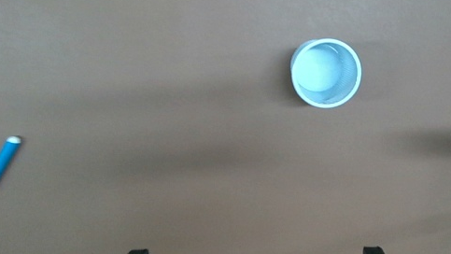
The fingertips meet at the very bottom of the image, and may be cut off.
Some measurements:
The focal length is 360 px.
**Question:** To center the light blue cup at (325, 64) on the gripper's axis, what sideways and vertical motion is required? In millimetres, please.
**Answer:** 84 millimetres to the right / 101 millimetres up

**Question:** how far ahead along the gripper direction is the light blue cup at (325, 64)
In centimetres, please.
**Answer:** 40.6 centimetres

